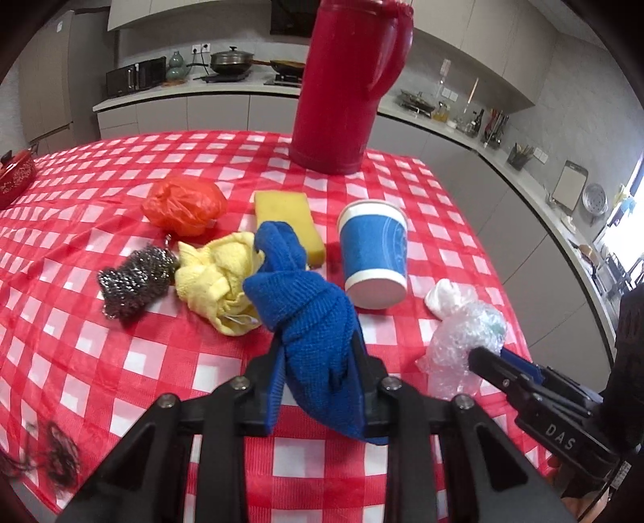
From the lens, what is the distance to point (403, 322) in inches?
8.48

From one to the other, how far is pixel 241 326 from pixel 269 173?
0.24m

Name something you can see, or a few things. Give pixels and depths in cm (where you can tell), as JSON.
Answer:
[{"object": "orange plastic bag", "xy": [183, 205], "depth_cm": 19.3}, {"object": "red pot", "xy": [14, 173]}, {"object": "tall red thermos", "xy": [342, 81], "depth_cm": 25.5}, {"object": "yellow sponge", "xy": [290, 217]}, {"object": "knotted blue cloth", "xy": [310, 318], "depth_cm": 9.9}, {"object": "steel scourer", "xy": [133, 282], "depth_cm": 15.1}]

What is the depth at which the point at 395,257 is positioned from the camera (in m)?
0.19

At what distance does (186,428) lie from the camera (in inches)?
2.40

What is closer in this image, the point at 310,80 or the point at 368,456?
the point at 368,456

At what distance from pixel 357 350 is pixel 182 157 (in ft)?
1.37

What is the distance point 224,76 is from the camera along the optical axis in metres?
1.19

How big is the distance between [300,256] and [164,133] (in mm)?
533

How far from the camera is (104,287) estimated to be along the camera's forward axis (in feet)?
0.45

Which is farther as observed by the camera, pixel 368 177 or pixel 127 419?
pixel 368 177

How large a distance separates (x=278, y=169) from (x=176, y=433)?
1.176 ft

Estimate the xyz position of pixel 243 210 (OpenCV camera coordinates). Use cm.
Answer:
(-8.3, -7.5, 27.3)

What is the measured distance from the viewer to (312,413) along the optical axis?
4.19 inches

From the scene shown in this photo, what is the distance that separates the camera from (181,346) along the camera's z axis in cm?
16.4

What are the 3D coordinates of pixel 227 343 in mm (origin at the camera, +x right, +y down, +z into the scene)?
(-66, 53, 174)

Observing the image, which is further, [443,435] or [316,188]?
[316,188]

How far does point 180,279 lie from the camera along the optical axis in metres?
0.17
